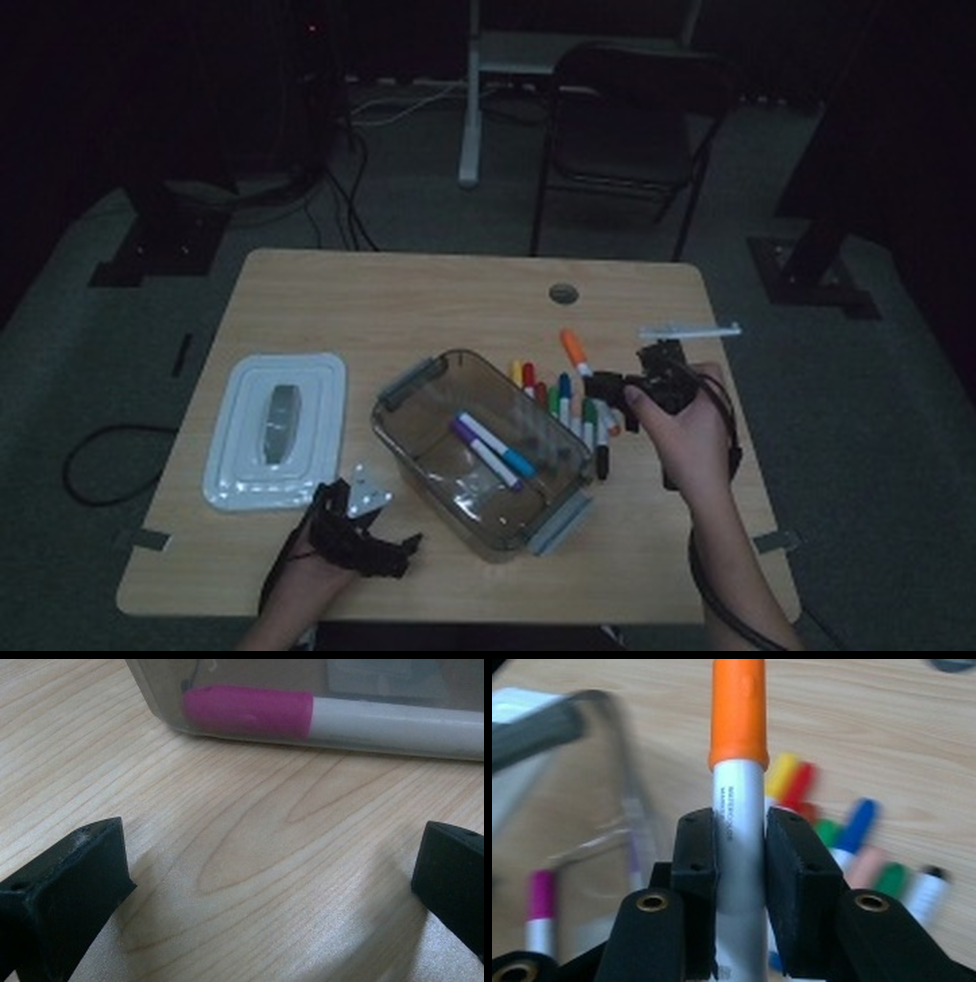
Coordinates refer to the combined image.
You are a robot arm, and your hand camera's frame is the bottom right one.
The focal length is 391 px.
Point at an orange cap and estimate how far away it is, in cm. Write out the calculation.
Position in the image: (738, 699)
Edge pixels: (713, 696), (765, 696)
Span in pixels = 765 - 713 = 52 px
Actual span: about 1.6 cm
Depth = focal length * actual span / span in pixels = 391 * 1.6 / 52 = 12.0 cm
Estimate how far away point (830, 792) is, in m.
0.304
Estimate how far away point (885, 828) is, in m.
0.277
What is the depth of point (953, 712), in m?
0.306
